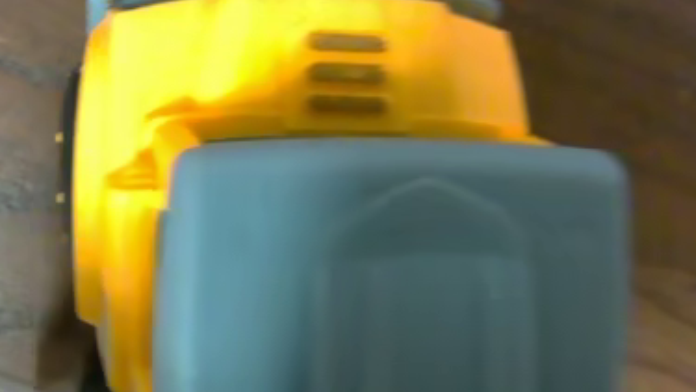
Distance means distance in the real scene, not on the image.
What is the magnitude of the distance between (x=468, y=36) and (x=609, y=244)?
3.2 centimetres

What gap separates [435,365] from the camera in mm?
46

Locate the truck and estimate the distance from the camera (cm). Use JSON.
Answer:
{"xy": [325, 283], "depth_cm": 4.4}

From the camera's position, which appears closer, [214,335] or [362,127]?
[214,335]

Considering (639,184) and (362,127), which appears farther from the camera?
(639,184)

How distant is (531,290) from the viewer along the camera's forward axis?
49mm

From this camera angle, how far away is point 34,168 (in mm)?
95

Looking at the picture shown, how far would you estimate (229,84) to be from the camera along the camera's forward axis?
61mm

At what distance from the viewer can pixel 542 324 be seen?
0.049 meters

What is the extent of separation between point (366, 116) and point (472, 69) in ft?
0.051

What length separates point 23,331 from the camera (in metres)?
0.099

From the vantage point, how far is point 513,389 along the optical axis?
4.7 centimetres

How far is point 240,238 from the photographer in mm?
43

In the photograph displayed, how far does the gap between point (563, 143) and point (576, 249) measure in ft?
0.264

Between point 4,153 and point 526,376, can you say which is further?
point 4,153

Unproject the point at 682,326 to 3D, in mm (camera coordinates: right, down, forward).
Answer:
(74, 30, 144)

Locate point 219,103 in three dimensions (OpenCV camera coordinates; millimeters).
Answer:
(-13, -9, 60)

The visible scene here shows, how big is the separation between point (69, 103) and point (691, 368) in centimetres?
14.6
